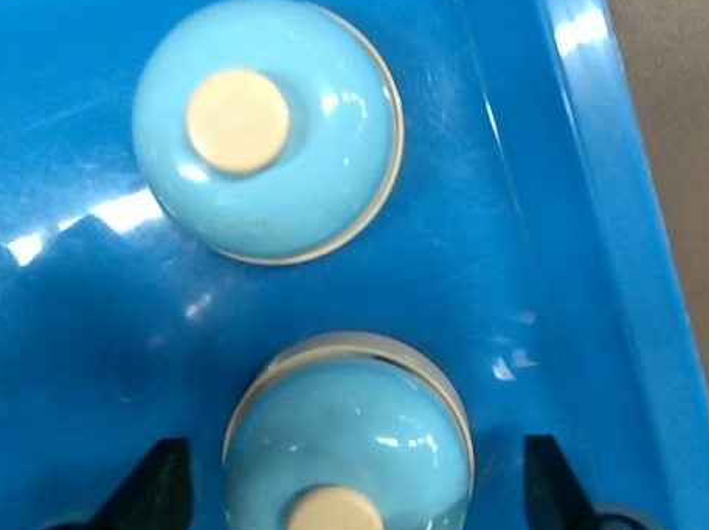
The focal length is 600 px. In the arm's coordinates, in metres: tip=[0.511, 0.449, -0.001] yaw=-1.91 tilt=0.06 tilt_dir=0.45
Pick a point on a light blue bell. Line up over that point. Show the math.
Light blue bell: pixel (345, 439)
Going straight down, the gripper lands at: (356, 450)
Gap right in the image: about 0.002 m
Gap up in the image: about 0.019 m
Image right, in the arm's axes = (cos(yaw), sin(yaw)) = (cos(-1.91), sin(-1.91)) = (-0.333, -0.943)
Image up, in the arm's axes = (-sin(yaw), cos(yaw)) = (0.943, -0.333)
Move = gap right * image right + gap up * image up = 0.002 * (-0.333, -0.943) + 0.019 * (0.943, -0.333) = (0.017, -0.008) m
Goal = tip + move = (0.511, 0.449) + (0.017, -0.008) = (0.528, 0.441) m
Length of the move = sqrt(0.017^2 + (-0.008)^2) = 0.019 m
Already lined up (within 0.02 m)? 0.019 < 0.02, so yes
